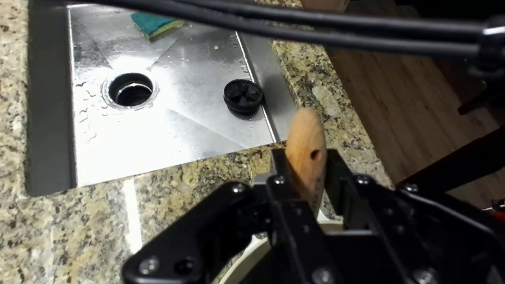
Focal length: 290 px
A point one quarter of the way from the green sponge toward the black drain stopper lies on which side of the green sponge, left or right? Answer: right
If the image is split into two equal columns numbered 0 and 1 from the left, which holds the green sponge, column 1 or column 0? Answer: column 0
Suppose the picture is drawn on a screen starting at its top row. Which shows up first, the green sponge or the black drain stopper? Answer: the green sponge
